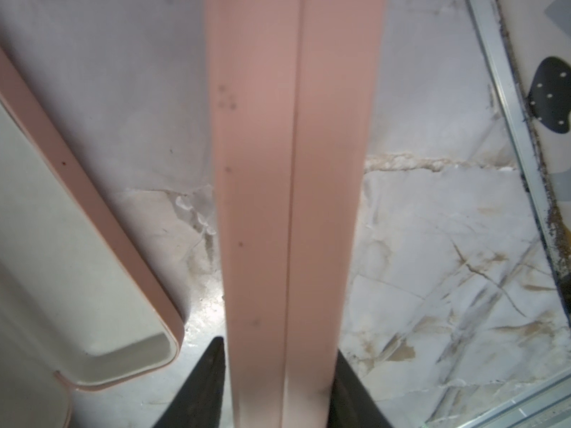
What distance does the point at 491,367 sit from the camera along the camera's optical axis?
19.5cm

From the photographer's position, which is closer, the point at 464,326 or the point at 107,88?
the point at 107,88

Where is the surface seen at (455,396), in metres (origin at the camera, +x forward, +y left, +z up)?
(0.203, -0.136, -0.137)

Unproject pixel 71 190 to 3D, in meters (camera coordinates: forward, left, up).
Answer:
(0.091, 0.086, 0.009)

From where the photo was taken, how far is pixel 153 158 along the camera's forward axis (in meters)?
0.104

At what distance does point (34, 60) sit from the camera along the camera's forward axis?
0.280 feet

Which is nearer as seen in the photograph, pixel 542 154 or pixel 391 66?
pixel 391 66

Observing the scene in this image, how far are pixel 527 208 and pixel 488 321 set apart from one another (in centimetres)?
7.8

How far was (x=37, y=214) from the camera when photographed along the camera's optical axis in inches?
4.14

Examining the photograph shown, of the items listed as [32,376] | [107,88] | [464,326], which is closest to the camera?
[107,88]

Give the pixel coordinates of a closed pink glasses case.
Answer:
[291,184]

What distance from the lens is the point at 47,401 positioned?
0.383 feet

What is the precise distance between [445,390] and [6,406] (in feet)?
0.903

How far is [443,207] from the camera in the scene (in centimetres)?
13.6

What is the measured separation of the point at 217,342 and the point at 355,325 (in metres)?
0.102

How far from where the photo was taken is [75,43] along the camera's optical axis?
86 millimetres

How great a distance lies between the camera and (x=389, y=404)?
0.196 meters

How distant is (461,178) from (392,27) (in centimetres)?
7.9
